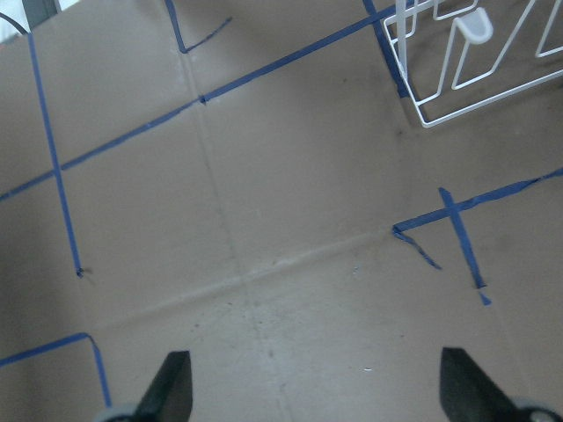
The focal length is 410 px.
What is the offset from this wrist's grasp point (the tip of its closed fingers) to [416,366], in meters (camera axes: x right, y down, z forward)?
(0.127, 0.105, 0.267)

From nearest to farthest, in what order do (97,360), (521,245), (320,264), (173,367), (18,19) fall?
(173,367) < (521,245) < (320,264) < (97,360) < (18,19)

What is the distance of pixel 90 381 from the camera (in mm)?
551

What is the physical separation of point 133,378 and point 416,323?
36.4 centimetres

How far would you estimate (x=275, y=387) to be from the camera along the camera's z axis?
0.472 m

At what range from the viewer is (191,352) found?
0.509 metres

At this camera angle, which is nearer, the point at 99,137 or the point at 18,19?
the point at 99,137

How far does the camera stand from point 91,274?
566mm

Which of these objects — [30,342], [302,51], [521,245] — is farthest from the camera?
[30,342]

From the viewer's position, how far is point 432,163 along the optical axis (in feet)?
1.448

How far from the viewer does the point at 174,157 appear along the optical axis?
21.34 inches

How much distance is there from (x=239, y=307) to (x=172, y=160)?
0.693 feet

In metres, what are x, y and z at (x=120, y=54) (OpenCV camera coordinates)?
(-0.234, -0.224, 0.585)

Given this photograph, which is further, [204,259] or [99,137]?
[99,137]

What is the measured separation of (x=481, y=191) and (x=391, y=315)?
0.526 feet

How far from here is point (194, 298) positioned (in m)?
0.514

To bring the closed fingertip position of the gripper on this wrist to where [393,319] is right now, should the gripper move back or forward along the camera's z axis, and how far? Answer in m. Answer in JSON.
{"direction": "forward", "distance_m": 0.279}

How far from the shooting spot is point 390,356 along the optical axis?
436 millimetres

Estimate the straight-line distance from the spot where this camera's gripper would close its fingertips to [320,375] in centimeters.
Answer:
32.5

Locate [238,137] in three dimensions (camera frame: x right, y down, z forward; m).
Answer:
(-0.056, -0.093, 0.516)

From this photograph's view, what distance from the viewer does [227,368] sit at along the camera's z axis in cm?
49.3

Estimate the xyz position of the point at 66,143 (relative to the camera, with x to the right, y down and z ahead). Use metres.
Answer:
(-0.319, -0.099, 0.601)

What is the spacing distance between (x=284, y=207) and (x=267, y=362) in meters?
0.182

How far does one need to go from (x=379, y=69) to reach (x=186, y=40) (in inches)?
10.43

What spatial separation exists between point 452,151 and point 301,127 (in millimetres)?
172

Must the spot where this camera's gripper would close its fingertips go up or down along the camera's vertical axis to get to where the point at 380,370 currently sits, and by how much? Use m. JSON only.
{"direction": "down", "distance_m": 0.113}

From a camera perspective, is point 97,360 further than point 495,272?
Yes
